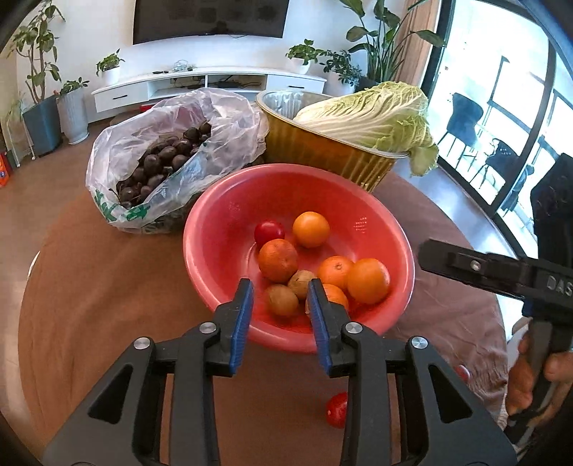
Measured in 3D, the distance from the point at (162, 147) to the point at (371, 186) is 12.4 in.
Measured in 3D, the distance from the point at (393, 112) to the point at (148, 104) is 77.3 in.
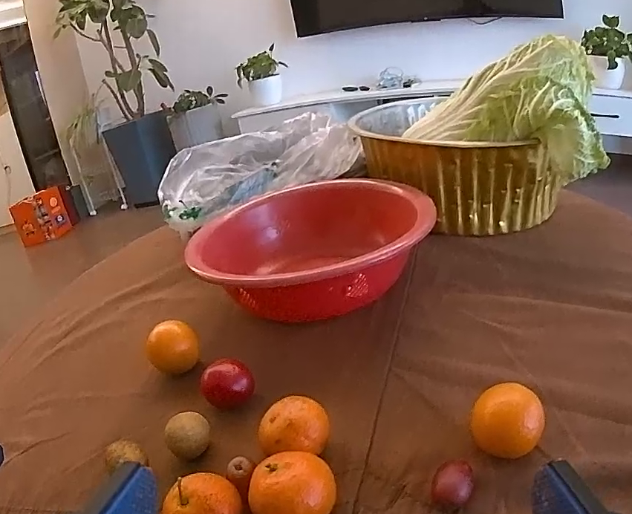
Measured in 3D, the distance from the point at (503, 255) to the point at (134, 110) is 107.3 in.
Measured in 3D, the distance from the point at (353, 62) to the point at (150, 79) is 47.6 in.
